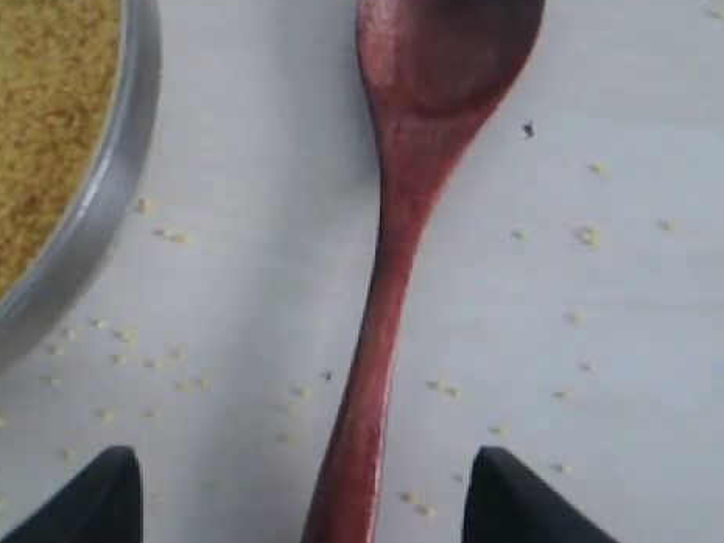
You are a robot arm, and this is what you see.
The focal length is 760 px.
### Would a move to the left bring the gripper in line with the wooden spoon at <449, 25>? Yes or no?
no

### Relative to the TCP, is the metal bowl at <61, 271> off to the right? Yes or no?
no

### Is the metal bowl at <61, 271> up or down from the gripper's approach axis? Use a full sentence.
For pointing at the metal bowl at <61, 271>, the required vertical shift in the gripper frame is up.

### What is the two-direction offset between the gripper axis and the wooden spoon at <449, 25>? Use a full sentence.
The alignment correction needed for the wooden spoon at <449, 25> in the end effector's frame is 3.3 cm to the right and 6.9 cm up.

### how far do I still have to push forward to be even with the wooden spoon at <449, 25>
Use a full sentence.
Moving straight along its axis, the tool tip reaches the level of the wooden spoon at <449, 25> after 8.2 cm.

